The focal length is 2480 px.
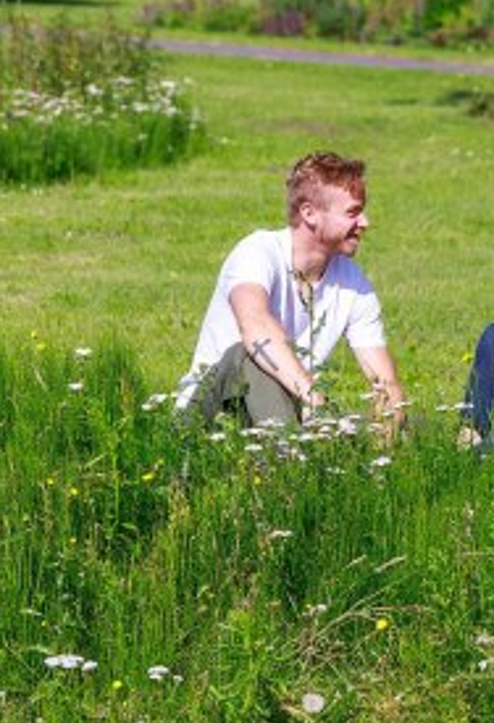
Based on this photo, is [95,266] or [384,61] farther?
[384,61]

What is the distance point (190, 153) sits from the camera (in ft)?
60.8

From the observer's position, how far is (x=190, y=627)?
5.81 m

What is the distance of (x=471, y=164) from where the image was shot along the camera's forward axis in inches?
761

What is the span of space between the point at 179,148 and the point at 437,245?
415 centimetres

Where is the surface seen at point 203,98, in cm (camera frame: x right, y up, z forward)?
(-42, 257, 2426)

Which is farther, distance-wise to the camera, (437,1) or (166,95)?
(437,1)

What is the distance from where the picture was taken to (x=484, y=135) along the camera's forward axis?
21.5 m

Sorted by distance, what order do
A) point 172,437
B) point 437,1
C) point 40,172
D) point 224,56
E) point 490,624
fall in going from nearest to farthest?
point 490,624
point 172,437
point 40,172
point 224,56
point 437,1

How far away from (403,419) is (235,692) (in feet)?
5.72

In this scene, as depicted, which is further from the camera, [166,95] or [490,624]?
[166,95]

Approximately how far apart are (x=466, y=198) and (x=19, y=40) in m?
3.42

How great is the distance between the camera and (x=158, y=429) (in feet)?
21.9

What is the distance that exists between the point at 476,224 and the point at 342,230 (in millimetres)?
8275

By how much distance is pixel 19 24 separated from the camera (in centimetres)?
1805

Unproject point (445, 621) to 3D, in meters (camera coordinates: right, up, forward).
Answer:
(0.46, -0.60, 5.70)

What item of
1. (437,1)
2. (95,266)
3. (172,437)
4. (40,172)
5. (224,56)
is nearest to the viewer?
(172,437)

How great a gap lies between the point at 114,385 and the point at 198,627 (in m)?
1.44

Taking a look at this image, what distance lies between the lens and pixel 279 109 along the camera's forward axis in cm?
2374

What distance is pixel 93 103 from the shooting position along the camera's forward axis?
1793cm

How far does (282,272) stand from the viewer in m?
7.71

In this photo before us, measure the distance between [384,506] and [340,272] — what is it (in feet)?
6.03

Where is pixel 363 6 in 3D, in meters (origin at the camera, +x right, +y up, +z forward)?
(1.78, 5.38, 37.63)
